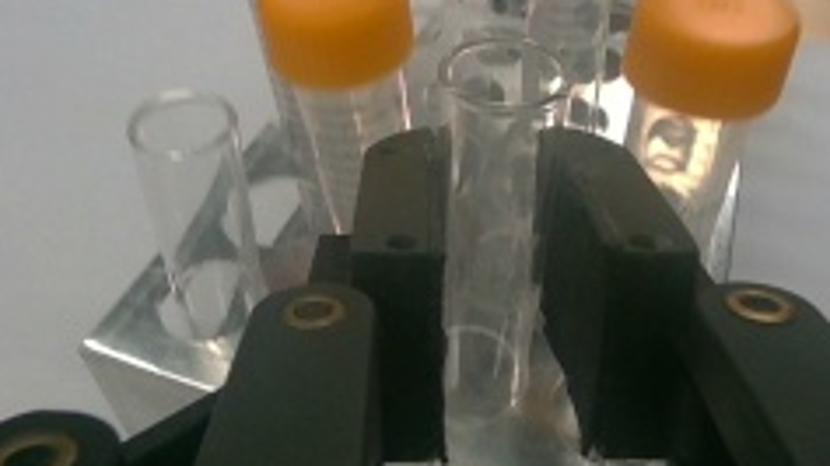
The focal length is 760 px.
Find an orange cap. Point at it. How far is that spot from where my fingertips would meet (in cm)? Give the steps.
Where the fingertips would meet: at (496, 261), depth ≈ 11.2 cm
Orange cap: at (712, 36), depth ≈ 9.3 cm
Ahead = object depth − fingertip depth = 9.3 − 11.2 = -1.9 cm
Right of the fingertips ≈ 2.5 cm
Down from the fingertips ≈ -2.9 cm
Straight-line distance = √(ahead² + right² + down²) = √((-1.9)² + 2.5² + (-2.9)²) = 4.3 cm
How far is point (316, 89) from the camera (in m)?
0.105
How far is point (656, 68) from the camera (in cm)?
9.8
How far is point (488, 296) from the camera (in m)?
0.096
